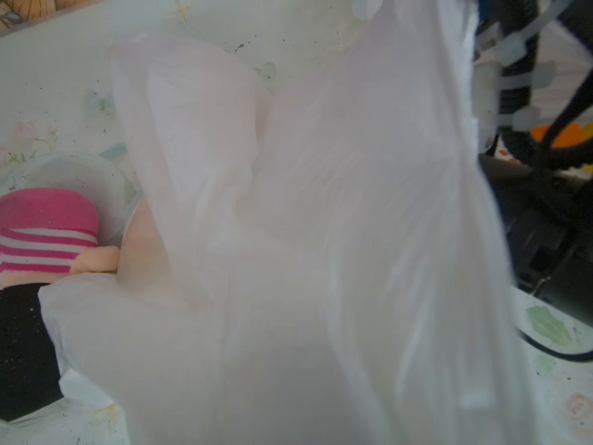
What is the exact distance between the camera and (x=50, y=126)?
27.0cm

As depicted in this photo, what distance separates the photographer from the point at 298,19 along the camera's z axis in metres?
0.310

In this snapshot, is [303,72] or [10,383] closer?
[10,383]

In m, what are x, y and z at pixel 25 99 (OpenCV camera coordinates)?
(-0.328, -0.139, 0.272)

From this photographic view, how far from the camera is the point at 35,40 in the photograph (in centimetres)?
28.2

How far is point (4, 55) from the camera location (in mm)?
276

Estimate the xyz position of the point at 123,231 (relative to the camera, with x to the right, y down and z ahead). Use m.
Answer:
(-0.185, 0.008, 0.254)

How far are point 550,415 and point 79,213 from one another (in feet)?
1.671

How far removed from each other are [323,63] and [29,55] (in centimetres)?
36.7

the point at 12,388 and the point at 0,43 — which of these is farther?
the point at 0,43

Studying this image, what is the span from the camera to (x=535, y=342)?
291 millimetres

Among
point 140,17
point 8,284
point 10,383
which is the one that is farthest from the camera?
point 140,17

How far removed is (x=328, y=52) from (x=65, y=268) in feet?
1.160

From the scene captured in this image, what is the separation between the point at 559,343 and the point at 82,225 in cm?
50.3

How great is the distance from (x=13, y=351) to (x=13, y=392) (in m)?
0.025

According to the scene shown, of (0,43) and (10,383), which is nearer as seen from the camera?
(10,383)

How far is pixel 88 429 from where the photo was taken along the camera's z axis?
238 millimetres

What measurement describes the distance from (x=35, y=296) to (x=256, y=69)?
301 mm

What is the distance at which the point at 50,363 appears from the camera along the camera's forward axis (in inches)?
6.73

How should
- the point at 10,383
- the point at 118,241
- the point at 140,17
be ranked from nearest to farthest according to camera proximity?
the point at 10,383 < the point at 118,241 < the point at 140,17

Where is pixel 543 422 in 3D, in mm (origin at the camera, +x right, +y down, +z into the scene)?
(248, 189, 281)

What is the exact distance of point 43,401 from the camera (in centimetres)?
17.3

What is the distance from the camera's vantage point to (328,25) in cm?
31.2
